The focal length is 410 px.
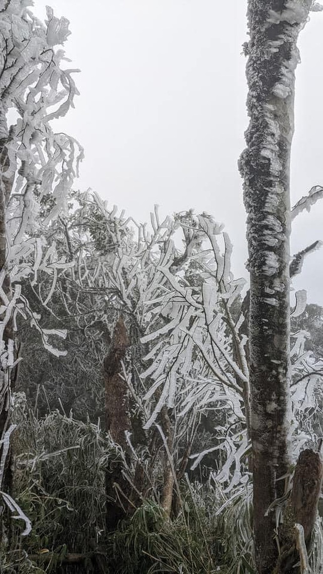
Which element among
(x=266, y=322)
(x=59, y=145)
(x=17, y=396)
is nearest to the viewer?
(x=266, y=322)

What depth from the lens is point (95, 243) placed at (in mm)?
4375

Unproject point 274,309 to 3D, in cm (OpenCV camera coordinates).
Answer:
(30, 6, 108)

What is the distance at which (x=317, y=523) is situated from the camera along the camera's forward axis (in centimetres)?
105

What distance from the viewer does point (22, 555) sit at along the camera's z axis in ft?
5.18

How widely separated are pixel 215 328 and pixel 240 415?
349 millimetres

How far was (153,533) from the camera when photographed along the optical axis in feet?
6.81

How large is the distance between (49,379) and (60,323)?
0.88 metres

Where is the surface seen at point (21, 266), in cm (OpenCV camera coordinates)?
(-63, -9, 185)

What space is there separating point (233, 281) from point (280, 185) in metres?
0.37

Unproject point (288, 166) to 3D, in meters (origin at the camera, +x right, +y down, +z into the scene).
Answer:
(0.35, -0.33, 1.12)

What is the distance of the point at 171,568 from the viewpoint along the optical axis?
1.72m

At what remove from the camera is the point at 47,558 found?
214cm

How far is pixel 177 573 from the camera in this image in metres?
1.75

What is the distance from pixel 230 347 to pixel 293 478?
1.10 meters

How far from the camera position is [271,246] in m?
1.08

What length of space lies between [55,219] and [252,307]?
3.60 metres

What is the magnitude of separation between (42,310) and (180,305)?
13.3 ft

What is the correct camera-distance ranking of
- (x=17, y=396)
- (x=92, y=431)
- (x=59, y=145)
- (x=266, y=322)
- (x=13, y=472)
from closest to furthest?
(x=266, y=322) → (x=13, y=472) → (x=59, y=145) → (x=17, y=396) → (x=92, y=431)

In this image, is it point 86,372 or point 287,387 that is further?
point 86,372

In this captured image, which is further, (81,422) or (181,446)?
(181,446)

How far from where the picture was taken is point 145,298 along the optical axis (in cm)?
354

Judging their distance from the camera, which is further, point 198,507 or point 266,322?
point 198,507
